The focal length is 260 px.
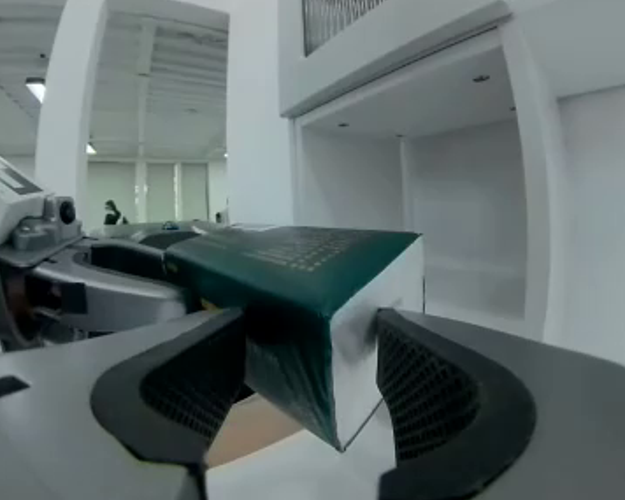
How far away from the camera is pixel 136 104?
8.612ft

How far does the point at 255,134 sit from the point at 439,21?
102.5 cm

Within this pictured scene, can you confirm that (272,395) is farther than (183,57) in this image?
No

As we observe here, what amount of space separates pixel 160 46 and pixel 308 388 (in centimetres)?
266.5

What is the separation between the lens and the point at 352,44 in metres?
0.208

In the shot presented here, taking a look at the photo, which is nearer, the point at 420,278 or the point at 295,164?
the point at 420,278

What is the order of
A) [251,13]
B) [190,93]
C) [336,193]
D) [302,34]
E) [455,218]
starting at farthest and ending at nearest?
[190,93] → [251,13] → [455,218] → [336,193] → [302,34]

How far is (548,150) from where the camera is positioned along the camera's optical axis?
5.03 inches

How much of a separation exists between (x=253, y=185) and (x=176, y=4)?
1.285 meters

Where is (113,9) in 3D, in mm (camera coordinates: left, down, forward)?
(1266, -1356, 957)

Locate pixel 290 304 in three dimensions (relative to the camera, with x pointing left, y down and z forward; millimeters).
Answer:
(7, 18, 91)

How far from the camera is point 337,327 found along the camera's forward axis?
0.087 metres

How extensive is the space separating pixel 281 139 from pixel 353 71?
702 mm

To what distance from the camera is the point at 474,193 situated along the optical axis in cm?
38.3

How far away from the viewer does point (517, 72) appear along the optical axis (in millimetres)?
121

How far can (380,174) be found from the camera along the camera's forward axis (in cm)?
43.1

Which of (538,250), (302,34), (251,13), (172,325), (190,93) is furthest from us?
(190,93)

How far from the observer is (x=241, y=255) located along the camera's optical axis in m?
0.118

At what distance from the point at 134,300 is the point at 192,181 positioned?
5.775 m

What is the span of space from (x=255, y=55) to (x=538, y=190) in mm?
1242

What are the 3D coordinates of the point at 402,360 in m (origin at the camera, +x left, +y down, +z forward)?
(-0.029, 0.037, 0.086)

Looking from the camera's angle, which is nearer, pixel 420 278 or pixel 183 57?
pixel 420 278

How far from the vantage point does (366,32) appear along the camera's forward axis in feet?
0.625
